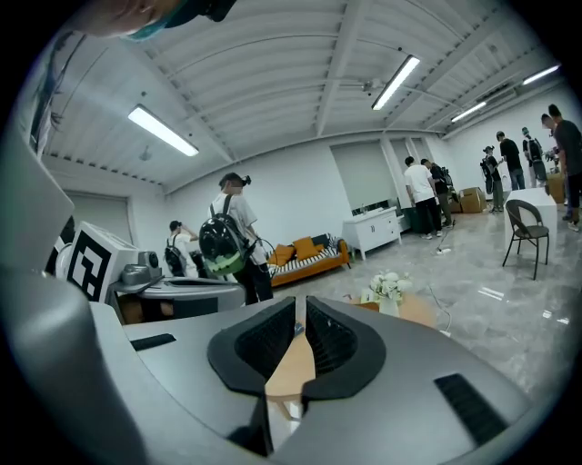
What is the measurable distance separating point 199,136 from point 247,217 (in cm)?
177.9

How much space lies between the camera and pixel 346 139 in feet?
9.137

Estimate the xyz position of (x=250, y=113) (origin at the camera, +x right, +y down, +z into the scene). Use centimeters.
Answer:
(-69.7, -180.0, 165.9)

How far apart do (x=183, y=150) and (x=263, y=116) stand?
1325mm

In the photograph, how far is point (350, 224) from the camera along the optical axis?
251.9 cm

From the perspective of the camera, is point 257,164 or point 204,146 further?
point 257,164

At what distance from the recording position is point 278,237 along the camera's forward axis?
9.203 ft

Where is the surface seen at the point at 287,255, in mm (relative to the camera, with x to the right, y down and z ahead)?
(-155, 453, 2488)

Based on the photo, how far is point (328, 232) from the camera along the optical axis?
2.846 meters

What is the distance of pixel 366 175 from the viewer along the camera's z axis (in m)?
2.948

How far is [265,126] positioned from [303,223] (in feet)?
6.538

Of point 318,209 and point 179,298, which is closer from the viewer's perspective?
point 179,298

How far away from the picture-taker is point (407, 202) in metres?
2.801

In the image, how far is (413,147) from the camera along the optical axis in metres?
2.761

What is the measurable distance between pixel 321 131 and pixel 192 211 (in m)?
3.307

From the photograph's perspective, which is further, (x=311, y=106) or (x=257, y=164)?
(x=257, y=164)

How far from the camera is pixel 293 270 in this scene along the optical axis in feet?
7.058

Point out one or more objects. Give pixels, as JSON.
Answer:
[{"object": "table", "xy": [416, 310]}]
